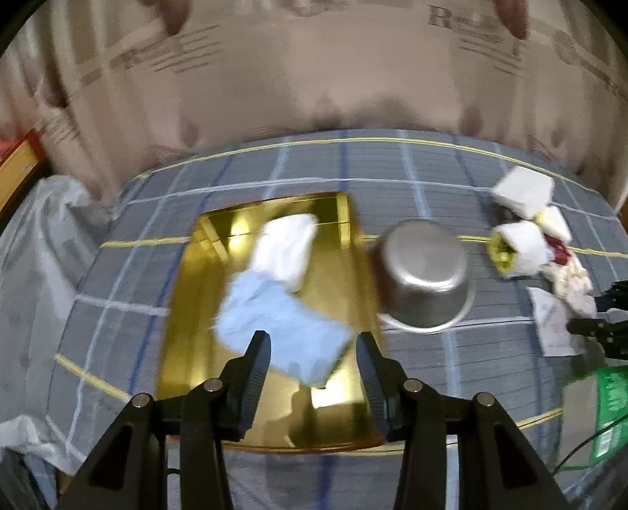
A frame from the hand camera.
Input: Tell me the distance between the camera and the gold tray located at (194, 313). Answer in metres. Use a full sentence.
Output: The gold tray located at (194, 313) appears at a camera distance of 0.227m.
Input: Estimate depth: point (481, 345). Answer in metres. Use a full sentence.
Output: The scene depth at point (481, 345) is 0.187m.
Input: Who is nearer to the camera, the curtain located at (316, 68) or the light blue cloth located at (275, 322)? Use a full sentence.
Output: When the curtain located at (316, 68) and the light blue cloth located at (275, 322) are compared by distance to the camera, the closer is the light blue cloth.
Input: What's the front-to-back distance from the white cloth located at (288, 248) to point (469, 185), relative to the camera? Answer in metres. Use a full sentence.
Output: Along the viewing axis, point (469, 185) lies beyond the white cloth located at (288, 248) by 0.089m.
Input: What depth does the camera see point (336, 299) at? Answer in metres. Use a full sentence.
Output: The depth of point (336, 299) is 0.234m.
